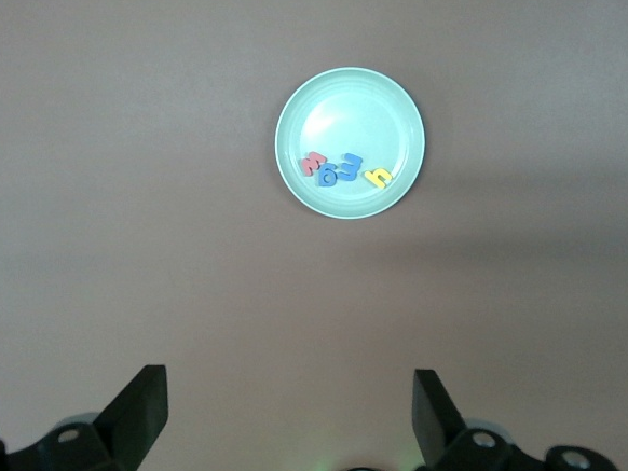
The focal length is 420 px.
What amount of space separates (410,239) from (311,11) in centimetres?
34.0

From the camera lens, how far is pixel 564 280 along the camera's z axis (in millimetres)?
603

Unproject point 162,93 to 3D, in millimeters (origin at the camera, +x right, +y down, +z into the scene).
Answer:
(-213, -200, 586)

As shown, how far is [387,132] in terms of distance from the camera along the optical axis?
0.569 meters

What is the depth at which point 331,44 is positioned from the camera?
0.552m

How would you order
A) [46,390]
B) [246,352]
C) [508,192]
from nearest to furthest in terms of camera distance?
[508,192], [246,352], [46,390]

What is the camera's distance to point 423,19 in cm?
53.6

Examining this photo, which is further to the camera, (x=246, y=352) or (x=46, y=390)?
(x=46, y=390)

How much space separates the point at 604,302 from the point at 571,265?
7.8 centimetres

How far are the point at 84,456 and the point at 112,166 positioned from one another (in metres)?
0.595

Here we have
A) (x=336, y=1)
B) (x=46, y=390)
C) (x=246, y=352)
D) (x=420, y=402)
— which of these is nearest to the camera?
(x=420, y=402)

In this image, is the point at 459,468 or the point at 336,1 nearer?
the point at 459,468

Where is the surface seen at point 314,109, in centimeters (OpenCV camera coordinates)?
(0.1, -17.2, 56.8)

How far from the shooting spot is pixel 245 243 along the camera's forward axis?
629mm

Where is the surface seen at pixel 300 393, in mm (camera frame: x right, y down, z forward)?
(-22, 258, 682)

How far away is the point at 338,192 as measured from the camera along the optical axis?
59.3 centimetres

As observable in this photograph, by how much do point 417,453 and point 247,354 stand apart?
326 mm

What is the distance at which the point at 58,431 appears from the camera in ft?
0.348

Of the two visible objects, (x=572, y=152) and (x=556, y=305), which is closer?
(x=572, y=152)

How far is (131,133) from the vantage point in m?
0.603

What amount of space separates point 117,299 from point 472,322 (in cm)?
55.5

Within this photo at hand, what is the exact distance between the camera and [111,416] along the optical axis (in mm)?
117

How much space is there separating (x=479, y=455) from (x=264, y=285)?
556 millimetres
